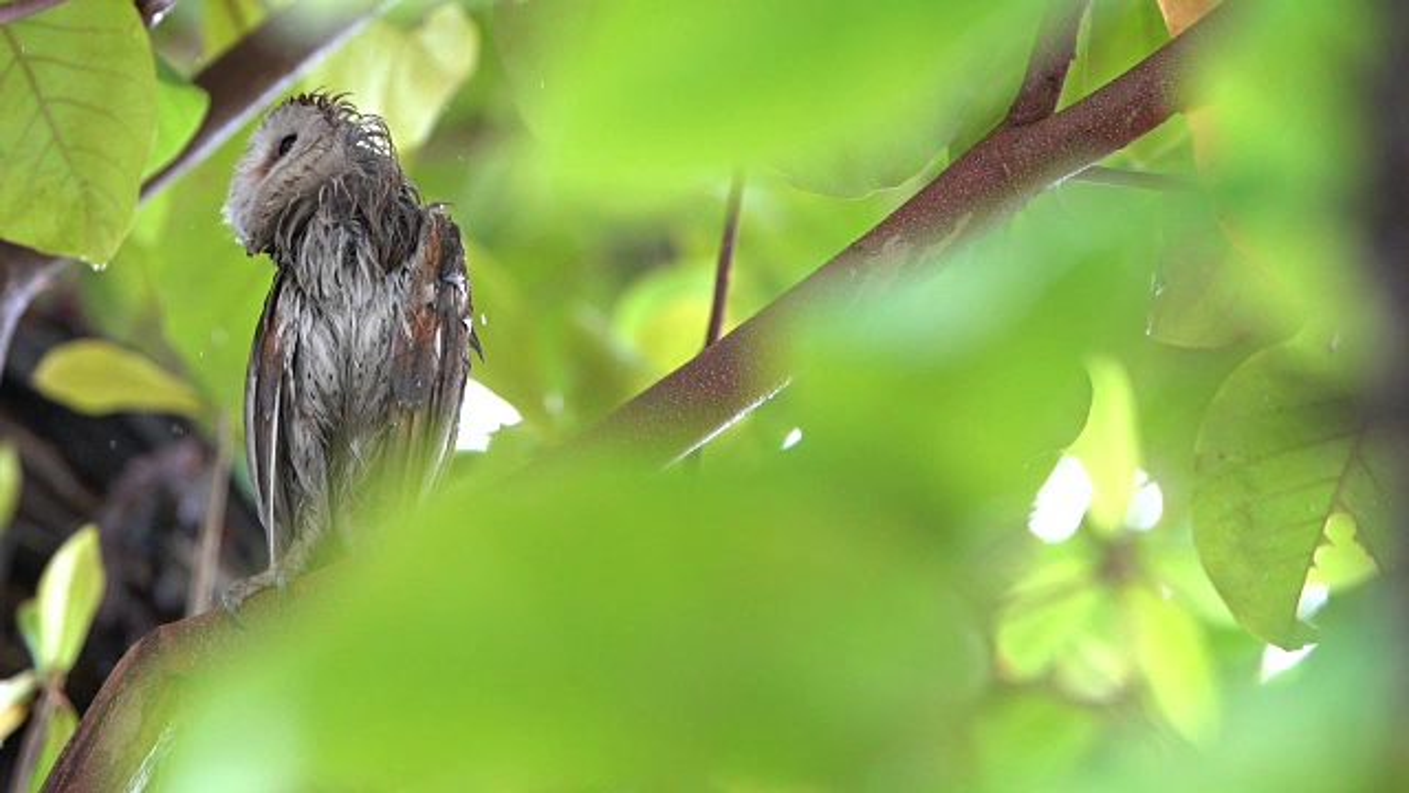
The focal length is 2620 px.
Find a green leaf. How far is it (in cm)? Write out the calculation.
Location: (1282, 479)
Opposite edges: (1251, 631), (1313, 338)
Span in the image = √((1313 − 1251)² + (631 − 338)²) = 299 px
Physical span ≈ 16.3 cm
Distance from the camera = focal length × physical span / span in the image = 2620 × 16.3 / 299 = 142.8 cm
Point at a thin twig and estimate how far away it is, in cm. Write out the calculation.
Location: (210, 527)
Opposite edges: (194, 615), (227, 419)
Span in the image = √((227 − 194)² + (615 − 419)²) = 199 px
Physical span ≈ 16.2 cm
Distance from the camera = focal length × physical span / span in the image = 2620 × 16.2 / 199 = 213.3 cm
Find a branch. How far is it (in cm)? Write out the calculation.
Location: (725, 258)
Opposite edges: (710, 344), (738, 172)
Span in the image = √((738 − 710)² + (344 − 172)²) = 174 px
Physical span ≈ 11.4 cm
Distance from the camera = focal length × physical span / span in the image = 2620 × 11.4 / 174 = 171.7 cm
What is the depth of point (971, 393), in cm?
88.0
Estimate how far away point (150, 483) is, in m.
2.714
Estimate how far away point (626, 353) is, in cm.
220.5
